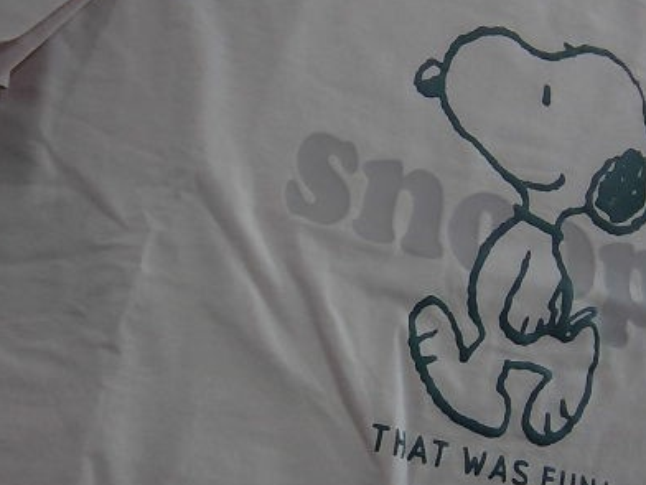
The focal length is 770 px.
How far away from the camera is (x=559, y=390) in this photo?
318 mm

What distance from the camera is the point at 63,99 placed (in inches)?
10.15

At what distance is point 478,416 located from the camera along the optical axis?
0.992 feet

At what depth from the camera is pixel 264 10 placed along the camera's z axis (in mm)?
292

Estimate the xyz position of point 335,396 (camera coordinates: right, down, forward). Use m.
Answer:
(0.004, 0.057, 0.281)

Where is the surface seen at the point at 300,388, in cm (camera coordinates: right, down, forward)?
(-0.8, 5.3, 27.6)

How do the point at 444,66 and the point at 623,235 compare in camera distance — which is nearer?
the point at 444,66

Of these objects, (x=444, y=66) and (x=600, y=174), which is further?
(x=600, y=174)

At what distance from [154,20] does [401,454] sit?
183 mm

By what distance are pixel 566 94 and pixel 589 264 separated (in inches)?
2.87

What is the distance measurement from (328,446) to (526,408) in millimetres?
86

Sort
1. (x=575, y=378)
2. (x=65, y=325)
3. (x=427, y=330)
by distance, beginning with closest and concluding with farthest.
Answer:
(x=65, y=325), (x=427, y=330), (x=575, y=378)

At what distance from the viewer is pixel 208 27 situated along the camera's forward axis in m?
0.282

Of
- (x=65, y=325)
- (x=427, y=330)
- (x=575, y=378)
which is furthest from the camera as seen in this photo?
(x=575, y=378)

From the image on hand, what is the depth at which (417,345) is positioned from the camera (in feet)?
0.974

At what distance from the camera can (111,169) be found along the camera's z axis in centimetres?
26.0

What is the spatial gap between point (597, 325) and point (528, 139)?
8.2 centimetres

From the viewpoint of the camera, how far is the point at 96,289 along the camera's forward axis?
0.829 ft

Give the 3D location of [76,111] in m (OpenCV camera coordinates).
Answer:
(-0.085, -0.045, 0.259)

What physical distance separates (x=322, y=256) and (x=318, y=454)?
72mm

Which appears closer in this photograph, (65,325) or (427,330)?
(65,325)

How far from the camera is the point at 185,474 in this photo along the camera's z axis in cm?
25.5

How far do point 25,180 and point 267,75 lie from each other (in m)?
0.097
